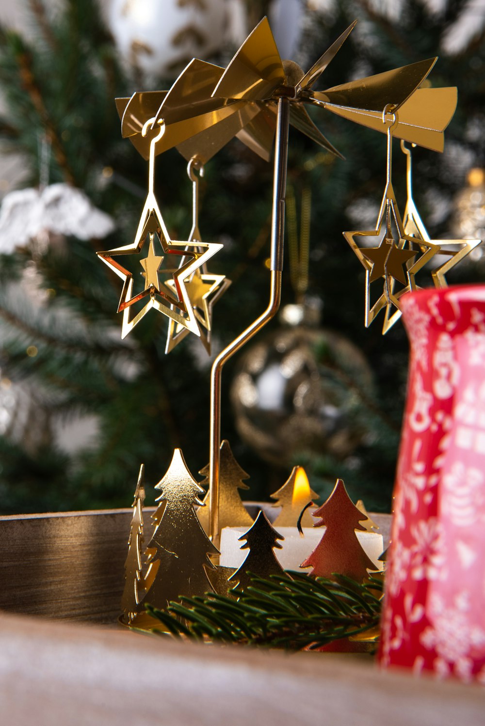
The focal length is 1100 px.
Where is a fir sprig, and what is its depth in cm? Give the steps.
Position in the image: (277, 611)
Opposite edges: (149, 613), (379, 605)
Apparent size = sqrt((379 - 149)^2 + (613 - 605)^2) = 230 px
True size: about 4.6 cm
Depth = focal length * true size / apparent size = 1100 * 4.6 / 230 = 22.0 cm
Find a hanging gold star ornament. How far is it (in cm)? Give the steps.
Position in the image: (389, 247)
Opposite edges: (385, 108), (385, 330)
Apparent size = 330 - 108 = 222 px
True size: about 5.2 cm
Depth = focal length * true size / apparent size = 1100 * 5.2 / 222 = 25.8 cm
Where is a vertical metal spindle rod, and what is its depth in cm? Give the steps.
Position in the image: (267, 312)
Opposite edges: (213, 537), (289, 105)
Apparent size = sqrt((289 - 213)^2 + (537 - 105)^2) = 439 px
True size: about 10.4 cm
Depth = focal length * true size / apparent size = 1100 * 10.4 / 439 = 26.1 cm
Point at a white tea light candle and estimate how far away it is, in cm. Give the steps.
Position in the image: (293, 546)
Opposite edges: (220, 548), (383, 545)
Apparent size = sqrt((383 - 220)^2 + (548 - 545)^2) = 163 px
True size: about 3.8 cm
Depth = focal length * true size / apparent size = 1100 * 3.8 / 163 = 25.6 cm
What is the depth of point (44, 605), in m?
0.249
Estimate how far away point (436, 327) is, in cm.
18.1
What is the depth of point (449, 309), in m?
0.178
